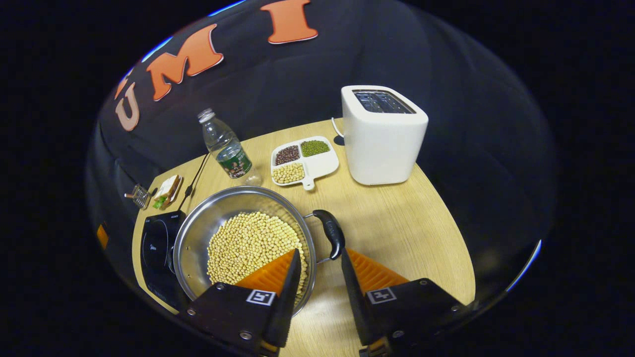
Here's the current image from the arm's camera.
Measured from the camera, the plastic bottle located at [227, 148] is 25.7 centimetres away.
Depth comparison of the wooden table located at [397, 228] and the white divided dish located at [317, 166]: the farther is the white divided dish.
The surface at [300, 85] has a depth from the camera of 43.8 centimetres.
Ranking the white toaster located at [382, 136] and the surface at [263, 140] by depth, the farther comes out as the surface at [263, 140].
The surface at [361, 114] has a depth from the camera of 20.5 centimetres.
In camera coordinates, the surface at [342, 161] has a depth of 37.5 centimetres.
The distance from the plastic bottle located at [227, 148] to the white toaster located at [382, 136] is 26.2 centimetres.
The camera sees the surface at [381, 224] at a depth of 25.7 centimetres.
